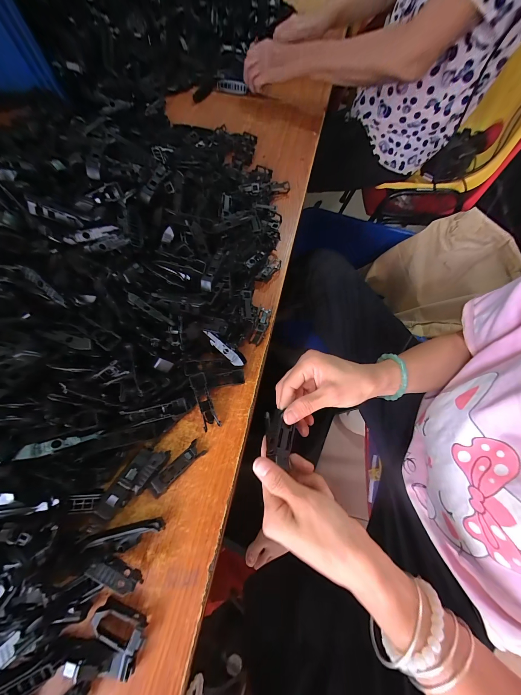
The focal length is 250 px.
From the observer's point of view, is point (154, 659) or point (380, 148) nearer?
point (154, 659)

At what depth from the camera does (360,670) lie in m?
0.263

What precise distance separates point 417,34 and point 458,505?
0.781 metres

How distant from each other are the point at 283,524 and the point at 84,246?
36.3 cm

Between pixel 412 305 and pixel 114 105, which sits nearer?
pixel 114 105

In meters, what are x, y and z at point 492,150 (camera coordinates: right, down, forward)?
(0.729, -0.618, 0.787)

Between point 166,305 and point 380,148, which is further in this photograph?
point 380,148

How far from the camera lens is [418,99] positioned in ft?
2.053

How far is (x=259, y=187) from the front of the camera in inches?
18.16

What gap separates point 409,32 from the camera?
0.479 metres

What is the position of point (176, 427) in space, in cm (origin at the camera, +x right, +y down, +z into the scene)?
(-10.1, 9.6, 30.3)

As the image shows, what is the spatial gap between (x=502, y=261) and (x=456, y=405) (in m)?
0.802

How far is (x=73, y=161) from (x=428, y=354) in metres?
0.540

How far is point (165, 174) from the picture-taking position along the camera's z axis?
366mm

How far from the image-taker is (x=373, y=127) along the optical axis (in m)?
0.706

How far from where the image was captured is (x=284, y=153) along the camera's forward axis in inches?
20.66

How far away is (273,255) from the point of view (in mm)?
417

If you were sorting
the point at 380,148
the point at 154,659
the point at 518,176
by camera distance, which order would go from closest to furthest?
the point at 154,659 < the point at 380,148 < the point at 518,176

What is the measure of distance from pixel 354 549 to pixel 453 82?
927mm

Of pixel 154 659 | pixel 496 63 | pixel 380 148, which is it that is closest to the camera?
pixel 154 659

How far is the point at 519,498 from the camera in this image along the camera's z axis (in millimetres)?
184

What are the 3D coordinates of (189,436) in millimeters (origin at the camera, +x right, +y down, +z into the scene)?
(-84, 106, 299)

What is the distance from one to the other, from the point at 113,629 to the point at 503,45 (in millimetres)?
1129
